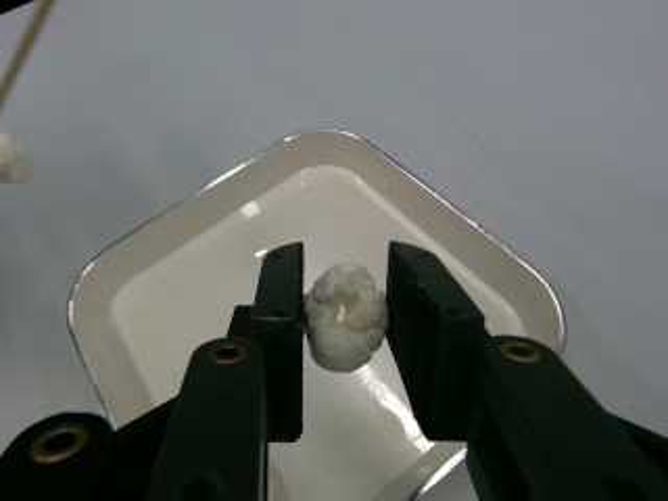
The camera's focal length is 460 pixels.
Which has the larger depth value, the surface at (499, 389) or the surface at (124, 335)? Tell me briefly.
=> The surface at (124, 335) is farther.
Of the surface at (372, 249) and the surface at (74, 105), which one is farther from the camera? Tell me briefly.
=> The surface at (74, 105), by depth.
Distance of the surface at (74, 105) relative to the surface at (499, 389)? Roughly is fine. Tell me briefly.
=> Close to 32 centimetres.
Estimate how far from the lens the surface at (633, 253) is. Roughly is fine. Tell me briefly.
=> The camera is 19 centimetres from the surface at (633, 253).
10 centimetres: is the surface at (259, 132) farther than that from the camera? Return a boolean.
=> True
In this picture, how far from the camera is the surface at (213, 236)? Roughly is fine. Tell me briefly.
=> Roughly 21 centimetres.
